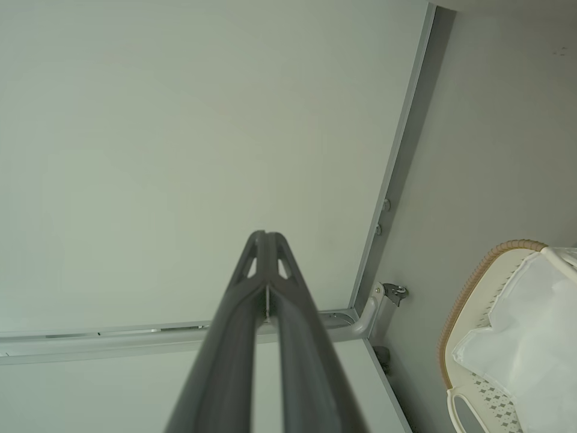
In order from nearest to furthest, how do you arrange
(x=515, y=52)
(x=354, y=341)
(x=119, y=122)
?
(x=515, y=52) < (x=119, y=122) < (x=354, y=341)

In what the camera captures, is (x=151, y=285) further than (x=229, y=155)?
Yes

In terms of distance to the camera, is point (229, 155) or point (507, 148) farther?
point (229, 155)

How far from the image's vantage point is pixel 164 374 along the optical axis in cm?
75.5

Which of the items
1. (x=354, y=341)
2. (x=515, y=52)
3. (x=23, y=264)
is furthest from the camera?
(x=354, y=341)

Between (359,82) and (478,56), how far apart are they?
0.222 m

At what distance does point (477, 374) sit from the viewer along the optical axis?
0.498 meters

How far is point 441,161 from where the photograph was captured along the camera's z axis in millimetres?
707

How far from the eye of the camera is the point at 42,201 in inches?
25.00

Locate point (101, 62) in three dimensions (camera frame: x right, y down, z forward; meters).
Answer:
(-0.366, -0.304, 0.534)

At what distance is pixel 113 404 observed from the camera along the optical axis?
2.207 ft

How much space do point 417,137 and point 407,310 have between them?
0.464 meters

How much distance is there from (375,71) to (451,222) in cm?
36.7

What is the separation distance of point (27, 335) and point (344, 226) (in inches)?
41.23

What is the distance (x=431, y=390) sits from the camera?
0.761m

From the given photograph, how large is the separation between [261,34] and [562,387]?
2.421 ft

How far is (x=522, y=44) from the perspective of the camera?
507 mm

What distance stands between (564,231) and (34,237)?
3.514 feet

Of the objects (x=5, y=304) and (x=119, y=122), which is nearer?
(x=119, y=122)

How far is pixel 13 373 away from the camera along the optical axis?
0.684 metres

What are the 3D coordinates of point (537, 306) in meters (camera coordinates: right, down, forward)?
(0.350, 0.127, 0.444)

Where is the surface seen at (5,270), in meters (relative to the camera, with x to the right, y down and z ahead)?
(-0.765, 0.147, 0.702)

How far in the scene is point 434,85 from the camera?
71.3cm
